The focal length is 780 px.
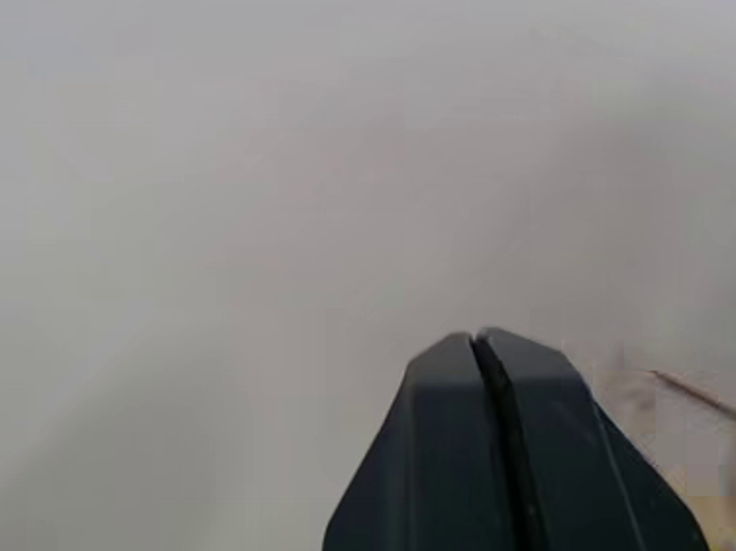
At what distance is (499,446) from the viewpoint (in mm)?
69

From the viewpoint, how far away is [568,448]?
6.8 cm

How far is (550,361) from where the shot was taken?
0.263 feet

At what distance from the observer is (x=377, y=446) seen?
0.239ft

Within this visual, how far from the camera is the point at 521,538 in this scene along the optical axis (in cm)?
6.2

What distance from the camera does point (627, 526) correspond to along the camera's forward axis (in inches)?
2.43

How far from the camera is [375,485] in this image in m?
0.068

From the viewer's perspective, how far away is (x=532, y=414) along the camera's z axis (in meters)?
0.070

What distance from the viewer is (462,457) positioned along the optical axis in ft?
0.218
